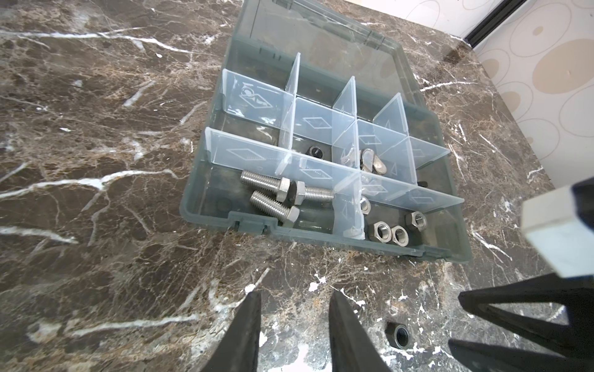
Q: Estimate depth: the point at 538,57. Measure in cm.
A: It's roughly 52.0 cm from the lens.
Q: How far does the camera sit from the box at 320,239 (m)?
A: It's roughly 0.182 m from the lens.
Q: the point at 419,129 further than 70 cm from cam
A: No.
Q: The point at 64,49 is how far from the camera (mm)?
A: About 212 mm.
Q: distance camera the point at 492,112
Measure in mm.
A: 482 mm from the camera.
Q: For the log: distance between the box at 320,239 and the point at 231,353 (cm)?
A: My estimate is 12.7 cm.
